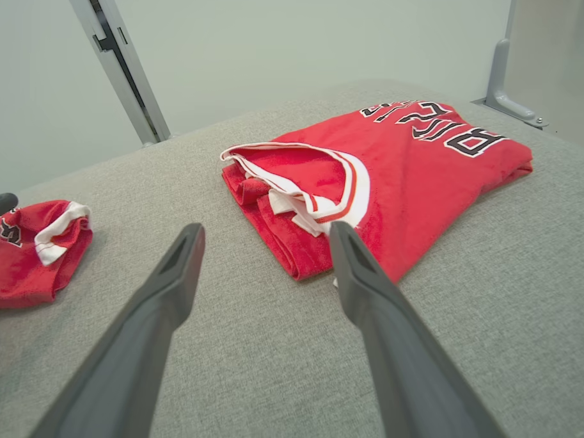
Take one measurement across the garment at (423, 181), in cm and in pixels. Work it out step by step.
True span ~ 21.4 cm
Edge pixels: (257, 230), (530, 150)
Span in the image = sqrt((530 - 257)**2 + (230 - 150)**2) = 284 px
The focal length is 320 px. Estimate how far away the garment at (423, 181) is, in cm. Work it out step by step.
Depth = focal length * true span / span in the image = 320 * 21.4 / 284 = 24.1 cm
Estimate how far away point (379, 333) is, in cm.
7.1
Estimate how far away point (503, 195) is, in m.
0.234
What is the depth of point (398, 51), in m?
0.844
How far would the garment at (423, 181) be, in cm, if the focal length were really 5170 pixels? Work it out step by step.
Depth = focal length * true span / span in the image = 5170 * 21.4 / 284 = 389.6 cm
